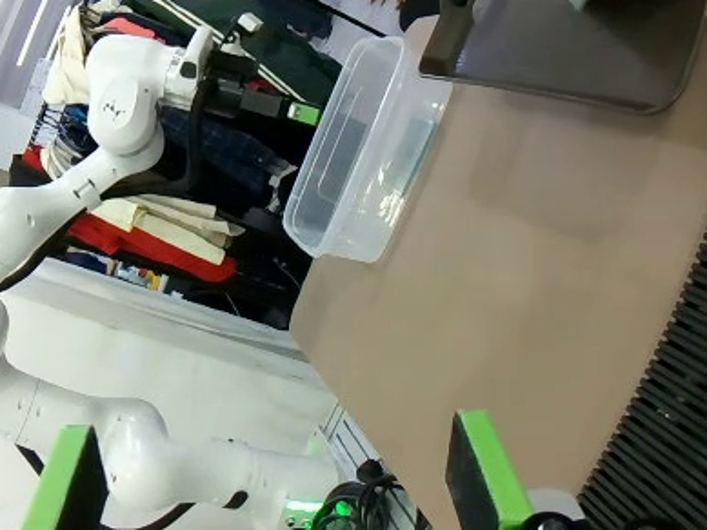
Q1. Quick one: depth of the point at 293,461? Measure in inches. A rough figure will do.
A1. about 42 inches

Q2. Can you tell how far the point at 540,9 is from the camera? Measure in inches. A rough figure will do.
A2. about 25 inches

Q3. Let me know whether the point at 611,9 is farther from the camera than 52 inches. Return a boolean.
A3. false

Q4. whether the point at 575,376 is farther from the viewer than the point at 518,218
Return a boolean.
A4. false

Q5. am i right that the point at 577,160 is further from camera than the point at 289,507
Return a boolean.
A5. false

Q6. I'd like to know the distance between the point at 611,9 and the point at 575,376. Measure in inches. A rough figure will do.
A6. about 13 inches

